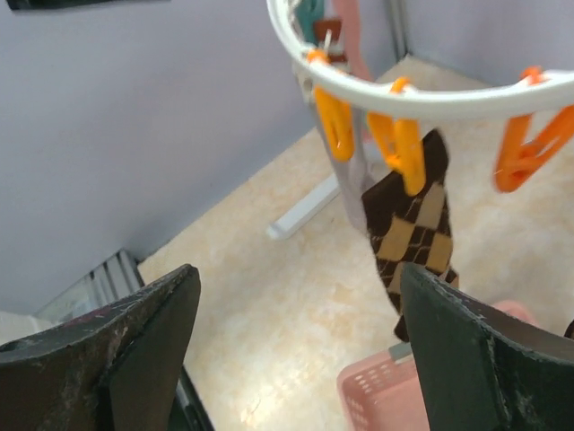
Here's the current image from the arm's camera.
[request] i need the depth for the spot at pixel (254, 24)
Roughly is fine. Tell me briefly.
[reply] Approximately 0.67 metres.
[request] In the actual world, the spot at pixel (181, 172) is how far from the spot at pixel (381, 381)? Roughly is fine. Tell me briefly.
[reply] Estimated: 0.52 metres.
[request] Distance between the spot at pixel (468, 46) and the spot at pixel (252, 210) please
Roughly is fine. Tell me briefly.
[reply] Estimated: 0.51 metres.
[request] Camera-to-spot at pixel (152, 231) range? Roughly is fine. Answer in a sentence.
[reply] I'd estimate 0.79 metres.
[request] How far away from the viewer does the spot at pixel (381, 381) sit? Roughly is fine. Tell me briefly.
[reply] Depth: 0.43 metres.
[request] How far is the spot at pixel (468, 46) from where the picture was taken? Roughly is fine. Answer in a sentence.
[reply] Its depth is about 0.70 metres.
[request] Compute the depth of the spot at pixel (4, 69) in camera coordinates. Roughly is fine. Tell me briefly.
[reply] Maybe 0.54 metres.
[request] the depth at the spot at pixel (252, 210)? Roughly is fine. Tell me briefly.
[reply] 0.71 metres from the camera.
